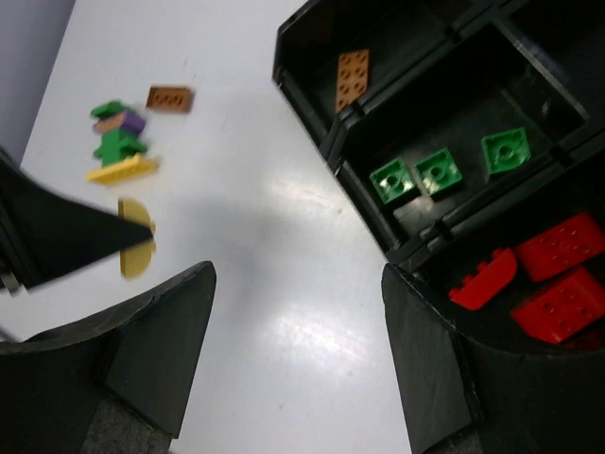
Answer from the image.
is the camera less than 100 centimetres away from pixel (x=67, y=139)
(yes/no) Yes.
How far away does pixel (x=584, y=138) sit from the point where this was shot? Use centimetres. 24 centimetres from the camera.
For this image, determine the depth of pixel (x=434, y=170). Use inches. It's about 13 inches away.
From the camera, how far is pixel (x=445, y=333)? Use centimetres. The depth is 8 centimetres.
